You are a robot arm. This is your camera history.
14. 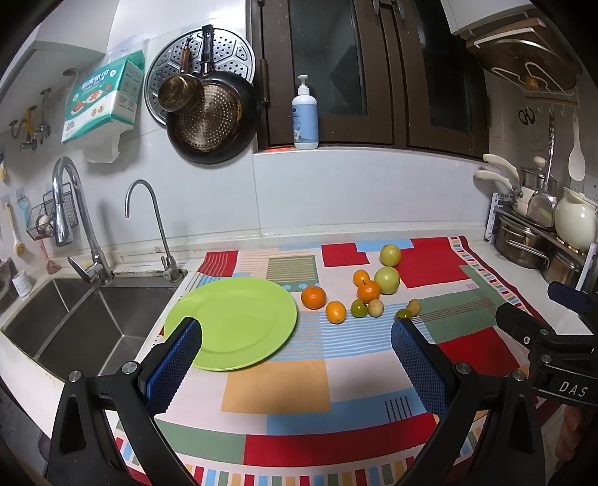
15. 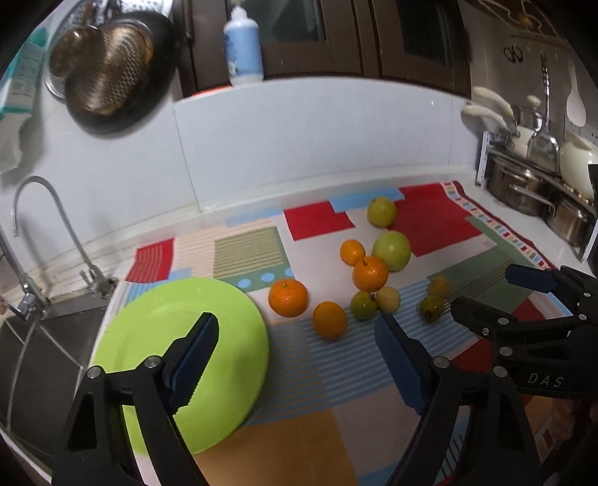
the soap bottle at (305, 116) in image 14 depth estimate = 45.6 centimeters
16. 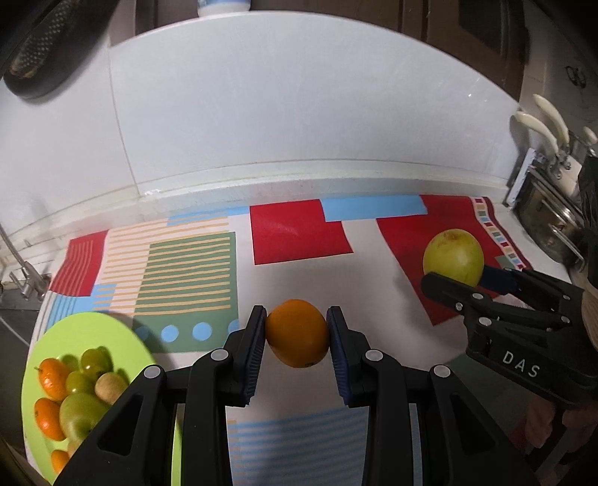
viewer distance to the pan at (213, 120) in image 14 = 40.6 centimeters
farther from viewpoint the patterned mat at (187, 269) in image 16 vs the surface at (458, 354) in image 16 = The patterned mat at (187, 269) in image 16
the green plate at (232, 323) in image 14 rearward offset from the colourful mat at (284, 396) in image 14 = 11.6 centimeters
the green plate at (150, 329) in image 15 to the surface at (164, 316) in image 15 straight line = 2.6 centimeters
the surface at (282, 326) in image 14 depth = 32.4 centimeters
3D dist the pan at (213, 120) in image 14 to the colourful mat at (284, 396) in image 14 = 51.1 centimeters
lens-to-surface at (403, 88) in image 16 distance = 20.8 centimeters
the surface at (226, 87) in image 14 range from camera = 37.2 centimeters
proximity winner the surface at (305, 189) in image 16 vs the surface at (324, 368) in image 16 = The surface at (324, 368) in image 16
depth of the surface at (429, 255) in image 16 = 14.2 centimeters
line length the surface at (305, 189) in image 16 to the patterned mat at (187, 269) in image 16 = 16.7 centimeters
